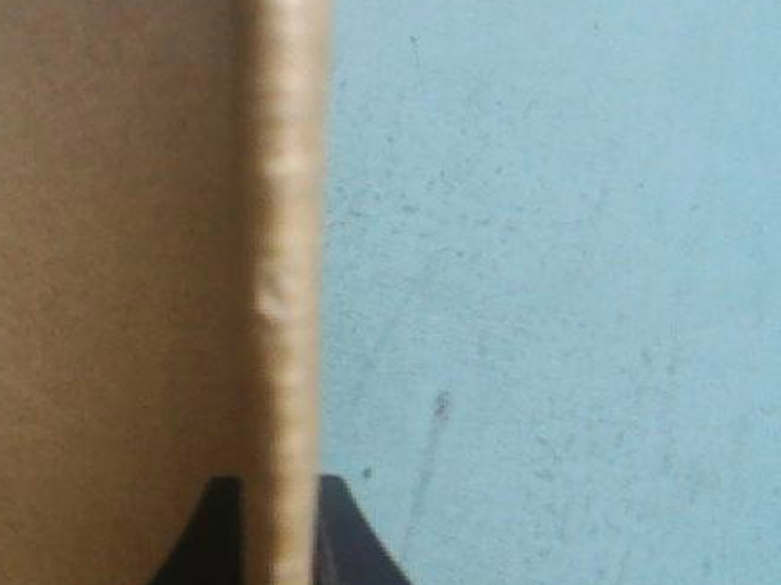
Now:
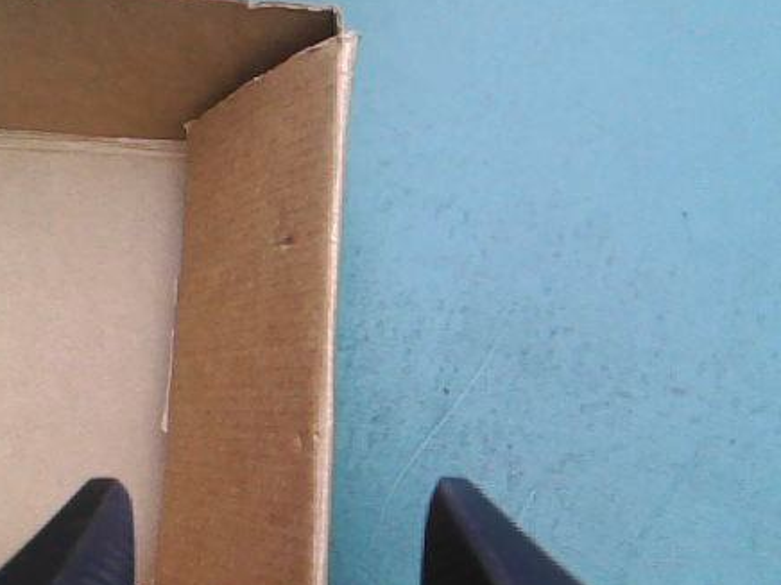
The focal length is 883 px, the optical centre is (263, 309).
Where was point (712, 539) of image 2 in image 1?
[442, 347]
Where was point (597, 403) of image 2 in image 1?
[333, 224]
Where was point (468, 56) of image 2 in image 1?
out of view
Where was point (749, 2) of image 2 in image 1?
out of view
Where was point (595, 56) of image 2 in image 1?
out of view
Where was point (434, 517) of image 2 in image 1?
on the gripper
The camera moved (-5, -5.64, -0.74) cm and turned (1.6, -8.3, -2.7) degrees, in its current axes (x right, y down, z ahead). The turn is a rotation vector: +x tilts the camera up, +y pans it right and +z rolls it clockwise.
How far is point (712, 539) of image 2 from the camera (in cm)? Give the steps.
Match in image 1: (442, 347)
Lens distortion: small
Without the rotation = (442, 347) rotated by (-1.6, 8.3, 2.7) degrees = (578, 386)
Shift in y = 386 − 539 = -153 px
Pixels from centre = 386 − 309 = 77 px
Depth = (focal length × move down − pixels from centre × move ahead) ÷ shift = (883 × (-5.64) − 77 × (-0.74)) ÷ (-153) = (-4980.12 − (-56.98)) ÷ (-153) = -4923.14 ÷ (-153) = 32.2 cm
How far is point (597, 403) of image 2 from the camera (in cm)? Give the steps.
Match in image 1: (333, 224)
Lens distortion: small
Without the rotation = (333, 224) rotated by (-1.6, 8.3, 2.7) degrees = (467, 254)
Shift in y = 254 − 403 = -149 px
Pixels from centre = 254 − 309 = -55 px
Depth = (focal length × move down − pixels from centre × move ahead) ÷ shift = (883 × (-5.64) − (-55) × (-0.74)) ÷ (-149) = (-4980.12 − 40.7) ÷ (-149) = -5020.82 ÷ (-149) = 33.7 cm
